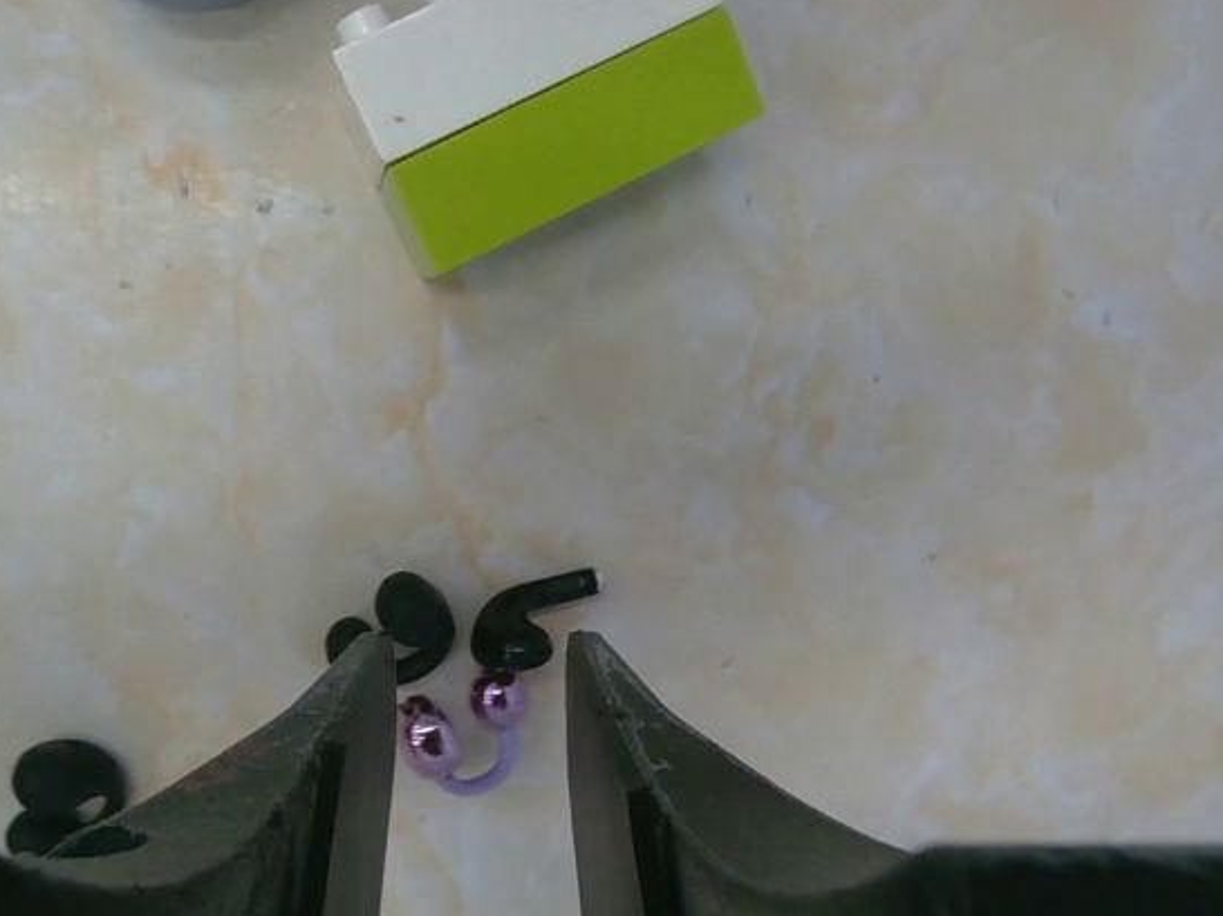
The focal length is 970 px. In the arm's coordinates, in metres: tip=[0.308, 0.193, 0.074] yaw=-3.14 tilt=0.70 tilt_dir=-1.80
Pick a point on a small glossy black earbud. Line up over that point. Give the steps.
Small glossy black earbud: at (509, 643)
Spot straight below the gripper: (432, 571)
Offset right in the picture ≈ 0.016 m
Offset up in the picture ≈ -0.015 m
Picture right, in the arm's axes = (cos(yaw), sin(yaw)) = (cos(-3.14), sin(-3.14)) = (-1.000, -0.002)
Picture up, in the arm's axes = (-sin(yaw), cos(yaw)) = (0.002, -1.000)
Move = offset right * picture right + offset up * picture up = 0.016 * (-1.000, -0.002) + (-0.015) * (0.002, -1.000) = (-0.016, 0.015) m
Target = tip + move = (0.308, 0.193) + (-0.016, 0.015) = (0.292, 0.208) m
Length of the move = sqrt((-0.016)^2 + 0.015^2) = 0.022 m
Lined up to begin with (within 0.02 m)? 0.022 >= 0.02, so no
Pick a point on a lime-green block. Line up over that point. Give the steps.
Lime-green block: at (635, 113)
Spot straight below the gripper: (432, 571)
Offset right in the picture ≈ 0.031 m
Offset up in the picture ≈ 0.086 m
Picture right, in the arm's axes = (cos(yaw), sin(yaw)) = (cos(-3.14), sin(-3.14)) = (-1.000, -0.002)
Picture up, in the arm's axes = (-sin(yaw), cos(yaw)) = (0.002, -1.000)
Move = offset right * picture right + offset up * picture up = 0.031 * (-1.000, -0.002) + 0.086 * (0.002, -1.000) = (-0.031, -0.086) m
Target = tip + move = (0.308, 0.193) + (-0.031, -0.086) = (0.277, 0.107) m
Length of the move = sqrt((-0.031)^2 + (-0.086)^2) = 0.091 m
Lined up to begin with (within 0.02 m)? 0.091 >= 0.02, so no
